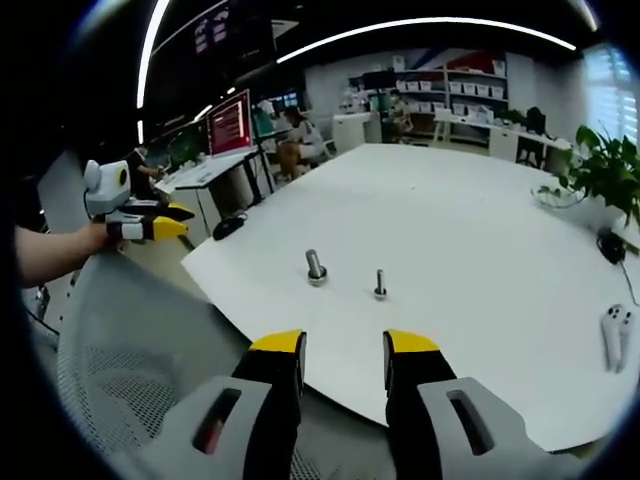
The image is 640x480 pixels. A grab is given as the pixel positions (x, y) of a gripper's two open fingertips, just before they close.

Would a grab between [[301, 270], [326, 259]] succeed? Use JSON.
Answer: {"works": true}

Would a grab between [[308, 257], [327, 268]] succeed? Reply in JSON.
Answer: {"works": true}

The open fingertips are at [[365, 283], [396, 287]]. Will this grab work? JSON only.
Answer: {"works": true}

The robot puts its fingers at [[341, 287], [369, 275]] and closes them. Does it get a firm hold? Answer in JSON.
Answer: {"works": false, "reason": "misses"}

